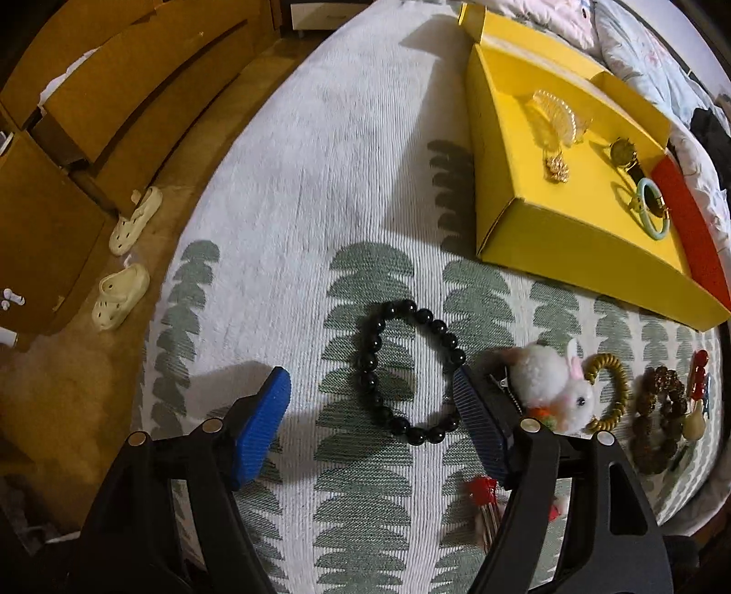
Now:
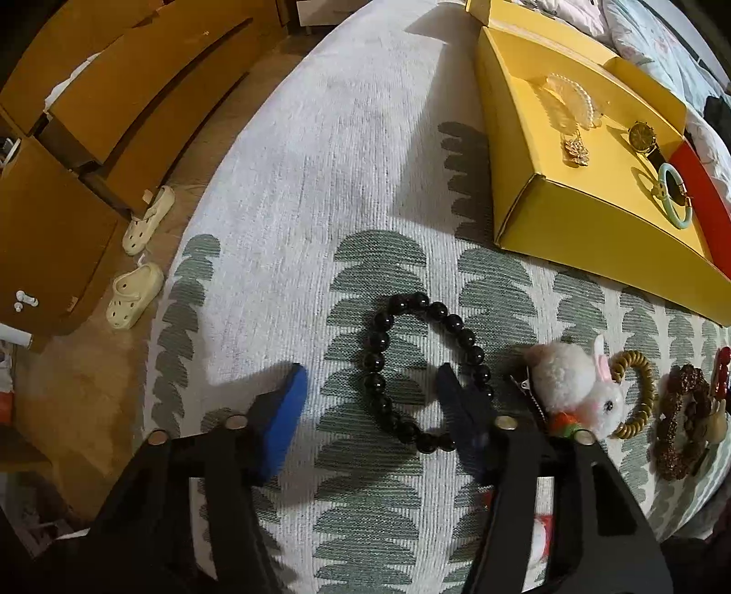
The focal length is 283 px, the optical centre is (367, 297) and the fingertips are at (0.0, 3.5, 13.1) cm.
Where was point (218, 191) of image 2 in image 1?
[216, 198]
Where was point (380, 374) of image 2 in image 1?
[373, 373]
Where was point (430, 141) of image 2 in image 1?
[420, 158]
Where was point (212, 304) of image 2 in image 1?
[213, 307]
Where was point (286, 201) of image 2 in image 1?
[284, 211]
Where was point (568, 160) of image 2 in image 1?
[548, 177]
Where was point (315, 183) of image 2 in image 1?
[312, 195]
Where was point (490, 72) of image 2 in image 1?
[478, 91]
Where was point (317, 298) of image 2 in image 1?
[315, 303]
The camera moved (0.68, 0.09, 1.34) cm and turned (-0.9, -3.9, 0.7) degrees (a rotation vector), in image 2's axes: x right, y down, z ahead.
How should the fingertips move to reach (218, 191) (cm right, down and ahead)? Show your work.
In image 1: (216, 198)
Lens distortion: significant, but it mostly cancels in the depth
Corrected for the turn = (216, 198) rotated by (0.9, 3.9, -0.7) degrees = (238, 198)
Shift in x = 238 − 218 = 20 px
Pixels from centre = 238 − 367 = -129 px
Depth = (focal length × move right − pixels from centre × move ahead) / shift = (283 × 0.68 − (-129) × 1.34) / 20 = (192.44 − (-172.86)) / 20 = 365.3 / 20 = 18.3 cm
Right of the camera ≈ -11.3 cm
Down from the camera ≈ -8.0 cm
From the fingertips = (right, down, depth) − fingertips = (-11.3, -8.0, 18.3) − (0.0, 3.5, 13.1) = (-11.3, -11.5, 5.2) cm
Between the fingers? no
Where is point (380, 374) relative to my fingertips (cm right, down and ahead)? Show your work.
In image 1: (373, 373)
Lens distortion: small
Corrected for the turn = (373, 373) rotated by (0.9, 3.9, -0.7) degrees = (393, 368)
Shift in x = 393 − 380 = 13 px
Pixels from centre = 393 − 367 = 26 px
Depth = (focal length × move right − pixels from centre × move ahead) / shift = (283 × 0.68 − 26 × 1.34) / 13 = (192.44 − 34.84) / 13 = 157.6 / 13 = 12.1 cm
Right of the camera = (x − centre x) × depth / focal length = (380 − 367) × 12.1 / 283 = 0.6 cm
Down from the camera = (y − centre y) × depth / focal length = (374 − 297) × 12.1 / 283 = 3.3 cm
From the fingertips = (right, down, depth) − fingertips = (0.6, 3.3, 12.1) − (0.0, 3.5, 13.1) = (0.6, -0.2, -1.0) cm
Between the fingers? yes
